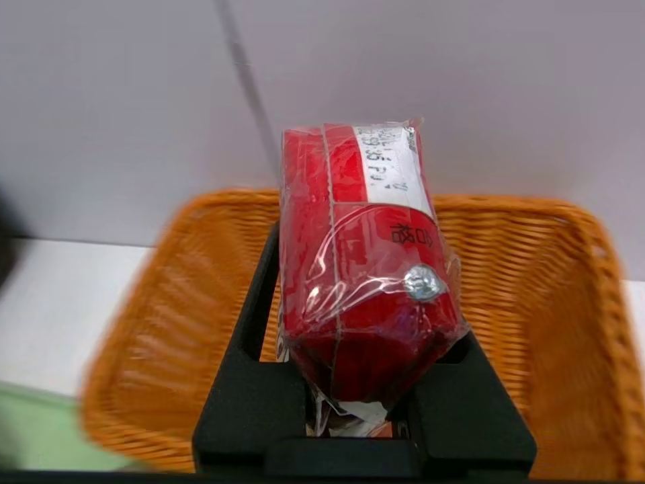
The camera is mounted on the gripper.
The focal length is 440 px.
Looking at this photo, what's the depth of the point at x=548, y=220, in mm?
298 millimetres.
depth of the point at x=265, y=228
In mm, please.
It's roughly 372 millimetres from the lens.
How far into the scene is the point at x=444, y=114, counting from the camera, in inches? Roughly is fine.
11 inches or so.
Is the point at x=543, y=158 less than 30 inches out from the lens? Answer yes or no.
yes
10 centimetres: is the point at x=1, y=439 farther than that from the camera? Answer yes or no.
yes
